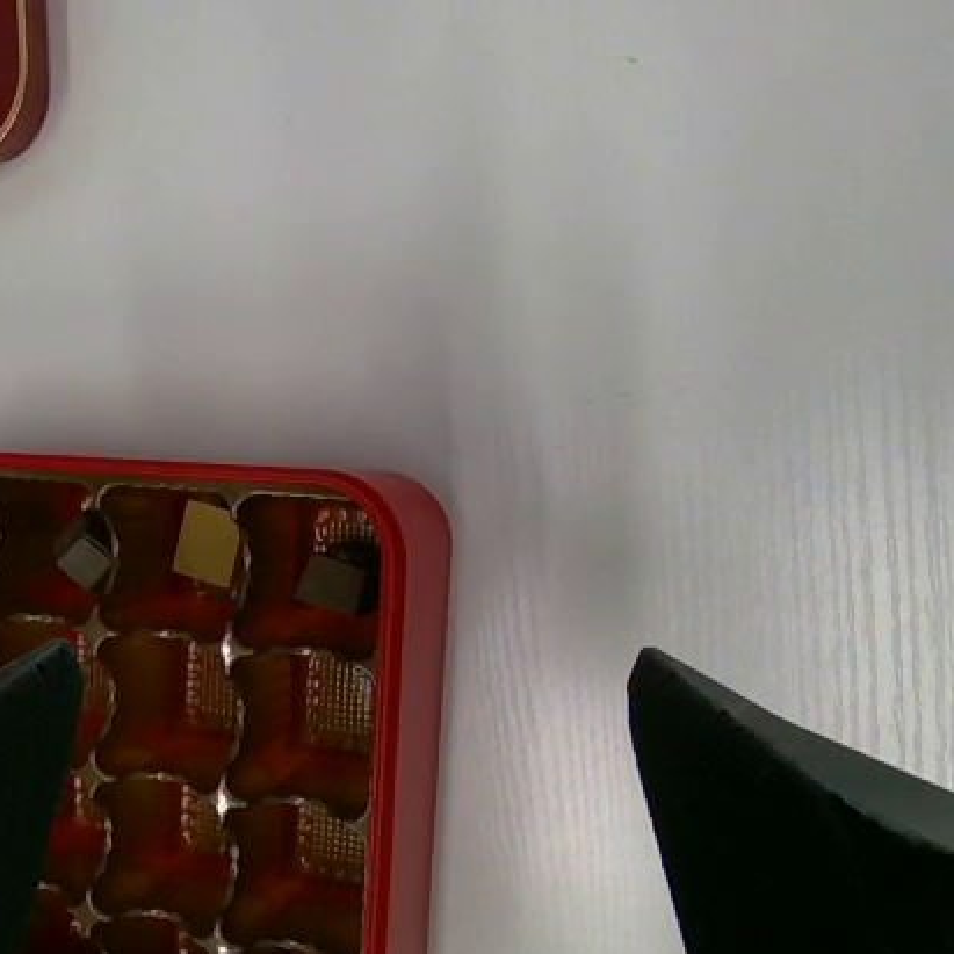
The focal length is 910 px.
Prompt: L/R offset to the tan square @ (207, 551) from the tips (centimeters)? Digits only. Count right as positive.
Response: -4.7

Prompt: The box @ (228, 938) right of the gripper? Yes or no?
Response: no

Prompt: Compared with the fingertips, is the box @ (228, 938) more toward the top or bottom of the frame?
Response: bottom

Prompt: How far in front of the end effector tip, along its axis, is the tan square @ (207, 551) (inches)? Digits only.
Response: 3.8

